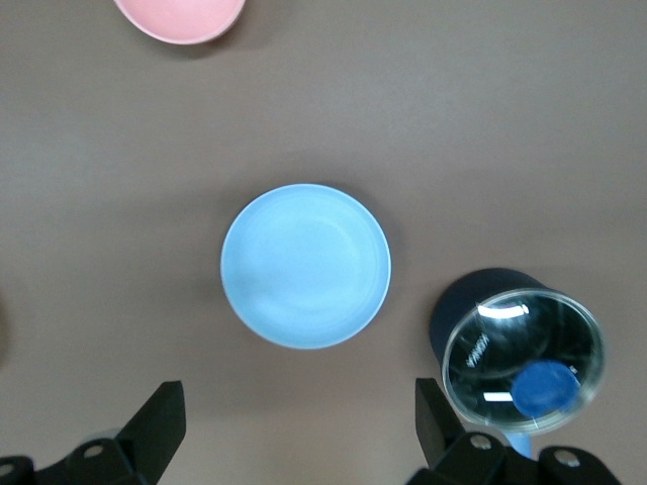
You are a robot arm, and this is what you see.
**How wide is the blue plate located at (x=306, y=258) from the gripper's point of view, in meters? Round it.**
I'd say 0.20 meters.

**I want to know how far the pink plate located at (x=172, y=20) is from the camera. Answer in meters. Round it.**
It's 0.41 meters away.

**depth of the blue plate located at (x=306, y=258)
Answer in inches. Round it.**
About 19 inches.

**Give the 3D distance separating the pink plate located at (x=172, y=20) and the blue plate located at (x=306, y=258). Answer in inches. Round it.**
~12 inches

